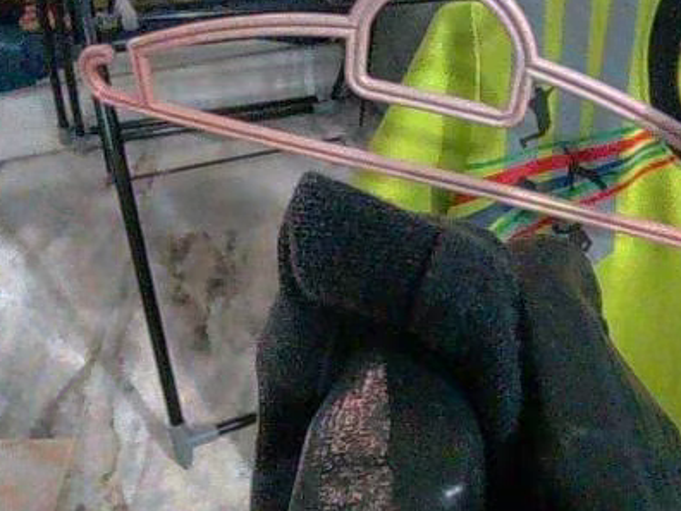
the spot at (133,391) vs the spot at (516,52), which is further away
a) the spot at (516,52) b) the spot at (133,391)
b

Is the spot at (463,295) nearer to the camera than the spot at (16,222), or the other way round?
a) the spot at (16,222) b) the spot at (463,295)
b

camera to the spot at (0,155) distance pls
a) 78.4 cm b) 224.7 cm c) 46.3 cm d) 132.7 cm
d

Could you work out the distance between the spot at (133,391) and the spot at (396,360)?
a) 99.4 cm b) 189.0 cm c) 52.3 cm d) 359.4 cm
a

How far away from the viewer does the spot at (396,360) sit?
a) 3.6 cm b) 6.7 cm c) 12.4 cm d) 1.9 cm
b

Estimate the real-world distance between the spot at (463,295) and the spot at (516,52).
a) 13.0 cm b) 3.8 cm c) 7.1 cm d) 23.8 cm
d

The spot at (0,155) is how far from the spot at (588,214)?
a) 124.9 cm b) 245.7 cm
a

